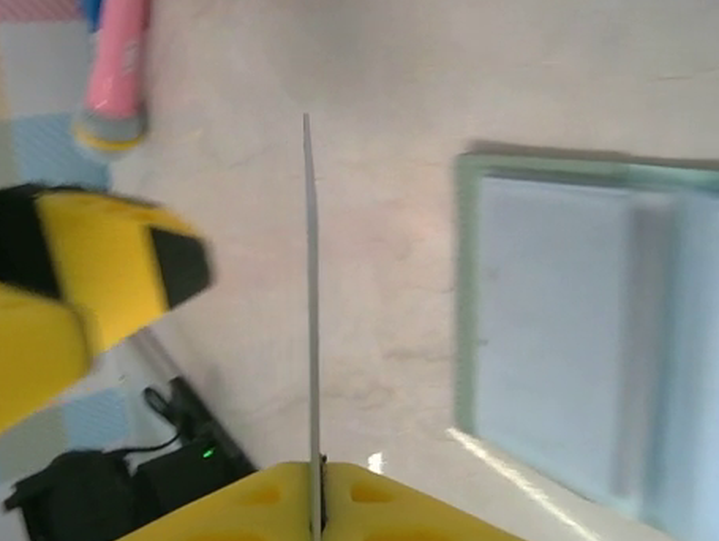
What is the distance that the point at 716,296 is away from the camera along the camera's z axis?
0.492 feet

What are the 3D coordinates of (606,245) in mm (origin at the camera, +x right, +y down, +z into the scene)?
(66, -7, 172)

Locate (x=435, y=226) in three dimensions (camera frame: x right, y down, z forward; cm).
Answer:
(2.8, -1.6, 23.6)

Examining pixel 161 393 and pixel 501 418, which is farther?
pixel 161 393

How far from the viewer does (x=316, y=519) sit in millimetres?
69

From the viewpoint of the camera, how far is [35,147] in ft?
1.926

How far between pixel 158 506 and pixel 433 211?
1.022 ft

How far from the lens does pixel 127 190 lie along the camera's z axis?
0.552 meters

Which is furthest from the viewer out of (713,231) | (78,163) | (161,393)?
(78,163)

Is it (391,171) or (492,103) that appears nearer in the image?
(492,103)

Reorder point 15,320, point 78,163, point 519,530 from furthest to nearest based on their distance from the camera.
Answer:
point 78,163 > point 519,530 > point 15,320

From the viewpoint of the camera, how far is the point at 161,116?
0.438 metres

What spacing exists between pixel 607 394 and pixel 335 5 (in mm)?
178

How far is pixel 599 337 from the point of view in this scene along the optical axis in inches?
7.04

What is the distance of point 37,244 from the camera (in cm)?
19.4

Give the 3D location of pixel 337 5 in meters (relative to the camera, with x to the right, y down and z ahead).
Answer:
(-0.009, -0.108, 0.251)

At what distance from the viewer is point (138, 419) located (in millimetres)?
727

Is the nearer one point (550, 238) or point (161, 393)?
point (550, 238)

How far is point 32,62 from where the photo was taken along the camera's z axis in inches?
21.86

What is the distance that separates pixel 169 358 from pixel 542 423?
1.412 ft

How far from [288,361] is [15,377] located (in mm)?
248

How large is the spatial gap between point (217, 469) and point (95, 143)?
259 millimetres

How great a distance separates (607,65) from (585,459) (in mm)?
113
